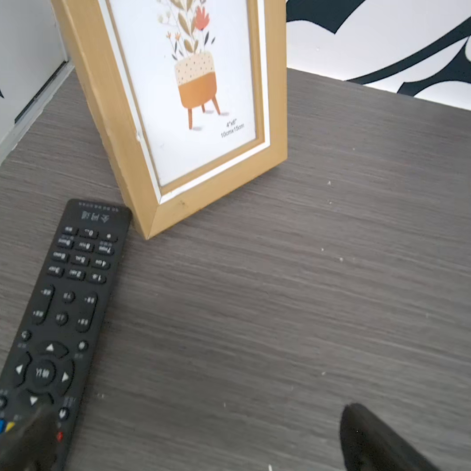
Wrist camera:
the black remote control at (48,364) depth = 16 cm.
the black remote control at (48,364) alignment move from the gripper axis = Left: 8 cm, then down: 3 cm.
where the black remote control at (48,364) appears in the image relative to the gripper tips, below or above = Above.
